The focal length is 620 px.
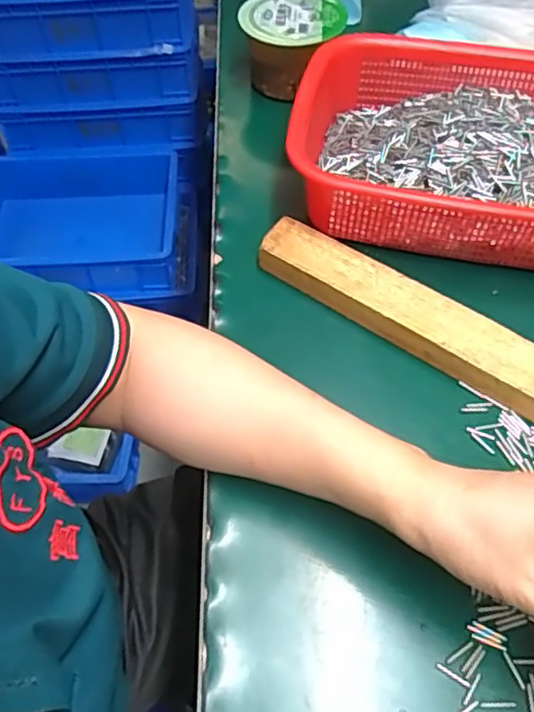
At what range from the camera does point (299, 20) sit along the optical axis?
1.844 feet

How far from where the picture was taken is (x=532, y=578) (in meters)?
0.263

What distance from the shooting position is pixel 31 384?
0.308m

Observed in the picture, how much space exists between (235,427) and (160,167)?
1.035m

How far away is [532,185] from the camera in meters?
0.459

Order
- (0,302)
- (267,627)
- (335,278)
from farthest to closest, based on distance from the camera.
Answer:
1. (335,278)
2. (267,627)
3. (0,302)

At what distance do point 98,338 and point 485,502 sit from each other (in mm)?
218

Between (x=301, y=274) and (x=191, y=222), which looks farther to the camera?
(x=191, y=222)

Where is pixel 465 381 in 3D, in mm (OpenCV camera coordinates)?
(130, 16, 412)

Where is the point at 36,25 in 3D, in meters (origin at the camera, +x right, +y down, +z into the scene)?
(-0.395, -0.565, 1.026)

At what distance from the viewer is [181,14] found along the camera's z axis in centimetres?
103.1

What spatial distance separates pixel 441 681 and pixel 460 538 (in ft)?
0.294

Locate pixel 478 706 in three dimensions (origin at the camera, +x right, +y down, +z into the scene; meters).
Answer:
(0.102, 0.168, 0.311)

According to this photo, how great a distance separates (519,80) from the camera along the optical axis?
0.530 meters

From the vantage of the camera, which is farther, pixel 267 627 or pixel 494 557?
pixel 267 627

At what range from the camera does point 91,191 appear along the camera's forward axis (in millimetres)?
1281

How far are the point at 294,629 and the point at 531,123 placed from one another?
16.48 inches

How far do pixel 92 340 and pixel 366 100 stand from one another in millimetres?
366

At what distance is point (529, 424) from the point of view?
39.8 cm

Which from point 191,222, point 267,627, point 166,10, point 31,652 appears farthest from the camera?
point 191,222

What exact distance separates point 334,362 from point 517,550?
7.58 inches

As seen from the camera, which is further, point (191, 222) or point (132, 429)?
point (191, 222)

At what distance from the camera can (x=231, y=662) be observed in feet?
1.052
